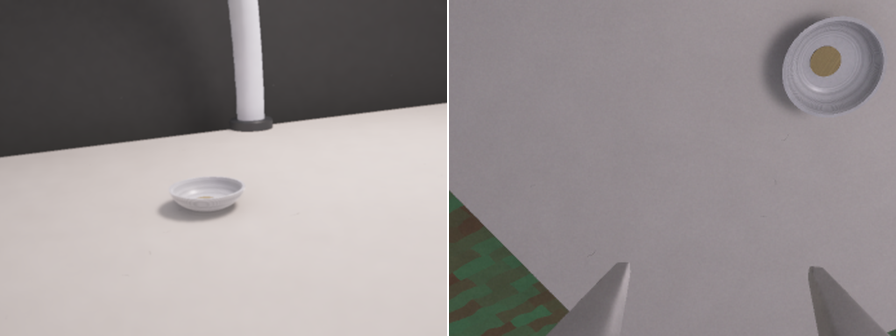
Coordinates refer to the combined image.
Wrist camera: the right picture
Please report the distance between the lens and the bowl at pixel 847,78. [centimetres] About 40.3 centimetres from the camera.
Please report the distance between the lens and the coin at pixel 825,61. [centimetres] About 39.4 centimetres from the camera.
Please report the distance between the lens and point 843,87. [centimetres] About 40.6 centimetres from the camera.
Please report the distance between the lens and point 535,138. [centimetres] About 44.7 centimetres from the camera.
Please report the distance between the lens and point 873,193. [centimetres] About 46.4 centimetres from the camera.
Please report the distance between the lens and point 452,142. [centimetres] About 45.2 centimetres from the camera.
